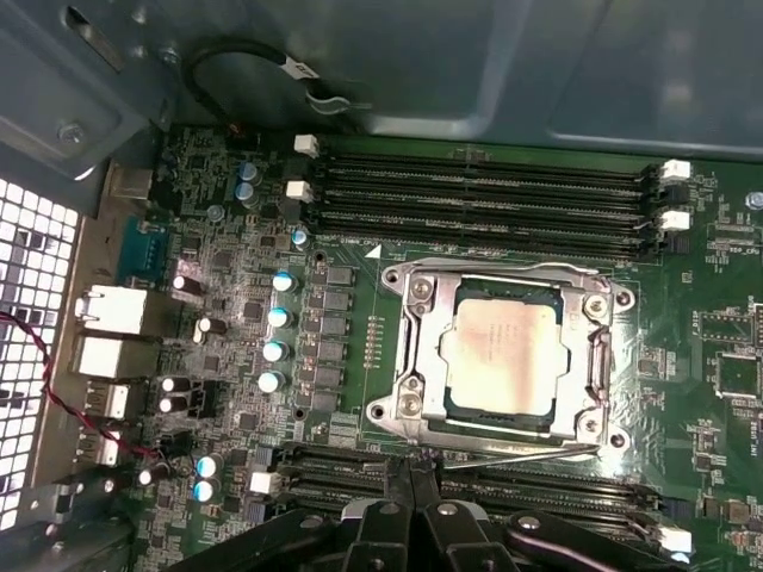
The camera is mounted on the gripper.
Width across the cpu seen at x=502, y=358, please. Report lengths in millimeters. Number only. 50
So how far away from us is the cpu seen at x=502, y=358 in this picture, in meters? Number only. 0.185
